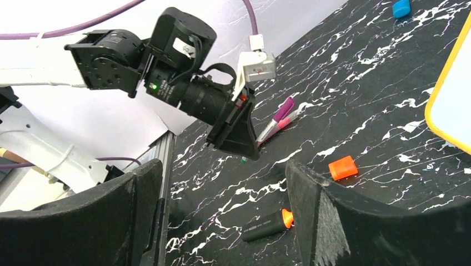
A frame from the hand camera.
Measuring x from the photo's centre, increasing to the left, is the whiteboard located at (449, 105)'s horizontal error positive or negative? negative
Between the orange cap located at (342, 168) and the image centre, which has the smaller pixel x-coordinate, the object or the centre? the centre
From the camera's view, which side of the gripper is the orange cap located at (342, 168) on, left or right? right
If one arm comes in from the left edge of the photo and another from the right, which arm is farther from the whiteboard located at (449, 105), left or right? left
